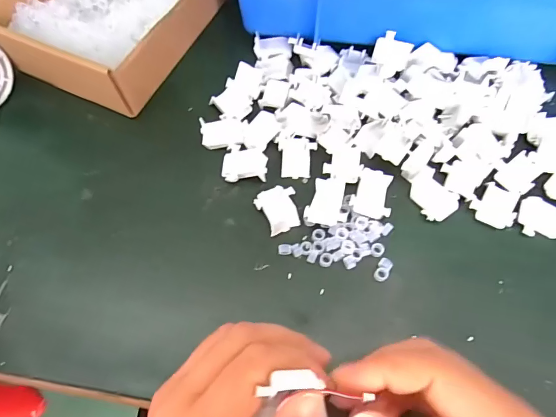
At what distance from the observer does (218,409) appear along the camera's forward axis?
16.1cm

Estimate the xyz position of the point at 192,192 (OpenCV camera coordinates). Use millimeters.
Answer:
(-66, -12, 299)

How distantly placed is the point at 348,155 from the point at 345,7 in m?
0.148

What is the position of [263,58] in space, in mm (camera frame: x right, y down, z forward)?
(-12, -131, 338)

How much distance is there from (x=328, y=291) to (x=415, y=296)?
5.9cm

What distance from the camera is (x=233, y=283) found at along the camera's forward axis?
0.267m

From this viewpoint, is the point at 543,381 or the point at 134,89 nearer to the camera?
the point at 543,381

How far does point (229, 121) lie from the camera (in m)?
0.314

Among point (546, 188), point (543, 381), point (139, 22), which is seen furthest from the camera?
point (139, 22)

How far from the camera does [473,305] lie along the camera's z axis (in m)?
0.259

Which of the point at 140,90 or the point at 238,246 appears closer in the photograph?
the point at 238,246

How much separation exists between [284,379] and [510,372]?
16.2cm

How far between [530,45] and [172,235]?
0.336 m

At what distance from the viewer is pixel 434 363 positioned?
0.542 feet

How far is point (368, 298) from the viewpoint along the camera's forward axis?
26.3 centimetres

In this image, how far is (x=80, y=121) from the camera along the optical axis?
339 mm

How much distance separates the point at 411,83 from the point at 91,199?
265 mm

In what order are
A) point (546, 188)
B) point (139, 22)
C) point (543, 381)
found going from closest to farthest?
point (543, 381), point (546, 188), point (139, 22)

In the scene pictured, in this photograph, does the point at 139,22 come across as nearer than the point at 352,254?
No

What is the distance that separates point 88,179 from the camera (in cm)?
30.9

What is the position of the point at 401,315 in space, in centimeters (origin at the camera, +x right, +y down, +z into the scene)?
(8.3, 7.2, 25.9)

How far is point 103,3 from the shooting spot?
0.360 meters
